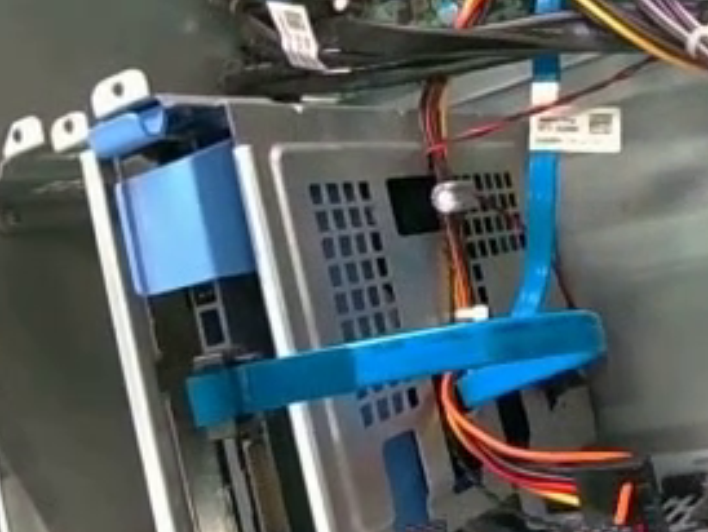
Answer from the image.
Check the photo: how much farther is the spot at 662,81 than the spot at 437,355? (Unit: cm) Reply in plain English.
Looks like 13.9 centimeters.

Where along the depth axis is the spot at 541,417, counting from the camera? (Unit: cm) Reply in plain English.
Approximately 30.5 centimeters.

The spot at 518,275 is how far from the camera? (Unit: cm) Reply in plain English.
I'd estimate 31.0 centimeters.

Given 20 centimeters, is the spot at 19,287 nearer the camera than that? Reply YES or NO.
NO.

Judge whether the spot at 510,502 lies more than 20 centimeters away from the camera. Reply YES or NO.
YES.

